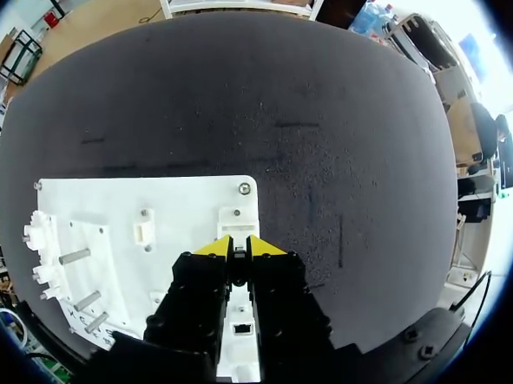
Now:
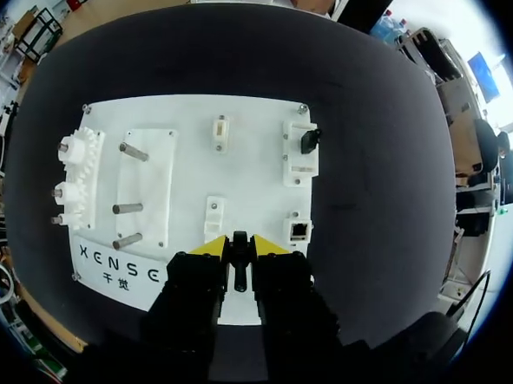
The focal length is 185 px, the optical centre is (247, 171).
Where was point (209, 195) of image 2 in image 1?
[150, 291]
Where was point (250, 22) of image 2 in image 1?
[187, 46]
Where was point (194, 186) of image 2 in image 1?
[136, 282]
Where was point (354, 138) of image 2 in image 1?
[328, 204]
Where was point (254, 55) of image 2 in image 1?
[186, 102]
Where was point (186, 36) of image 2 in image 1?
[112, 85]
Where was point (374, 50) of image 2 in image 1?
[362, 56]
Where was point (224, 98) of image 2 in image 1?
[146, 181]
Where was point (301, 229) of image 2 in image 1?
[246, 327]
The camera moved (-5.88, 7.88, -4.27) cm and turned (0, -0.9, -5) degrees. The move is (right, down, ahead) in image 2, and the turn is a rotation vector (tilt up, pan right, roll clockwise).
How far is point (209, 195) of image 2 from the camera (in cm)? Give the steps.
Match in image 1: (150, 291)
Lens distortion: too large to triangulate
Estimated depth ≈ 16.8 cm
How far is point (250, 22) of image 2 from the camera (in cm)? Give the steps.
Match in image 1: (187, 46)
Lens distortion: too large to triangulate
Estimated depth ≈ 21.3 cm
